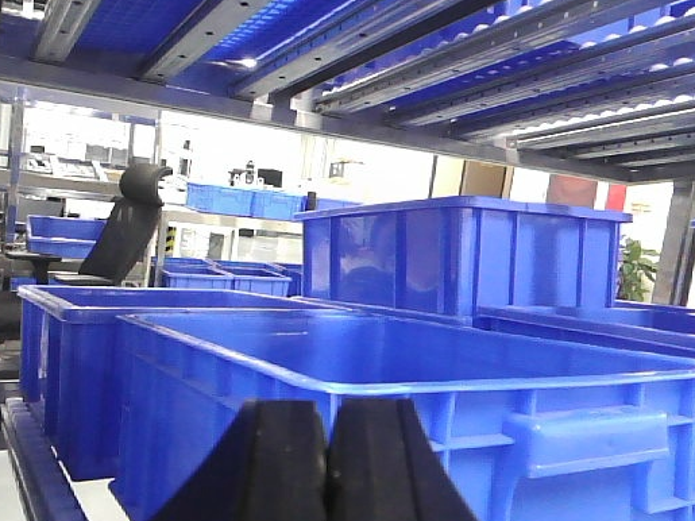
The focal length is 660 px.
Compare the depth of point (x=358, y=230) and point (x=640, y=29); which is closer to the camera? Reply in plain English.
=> Weighing point (x=358, y=230) against point (x=640, y=29) for camera distance, the nearer is point (x=640, y=29).
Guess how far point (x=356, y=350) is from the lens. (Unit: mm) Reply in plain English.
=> Along the camera's viewing axis, point (x=356, y=350) is 761 millimeters out.
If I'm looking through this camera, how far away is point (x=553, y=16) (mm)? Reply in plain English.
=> Looking through the camera, point (x=553, y=16) is about 734 millimeters away.
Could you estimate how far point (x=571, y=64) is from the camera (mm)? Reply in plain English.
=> Seen from the camera, point (x=571, y=64) lies at a depth of 887 millimeters.
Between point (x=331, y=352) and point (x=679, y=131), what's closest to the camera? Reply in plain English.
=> Comparing how far point (x=331, y=352) and point (x=679, y=131) are from the camera, the nearer is point (x=331, y=352).
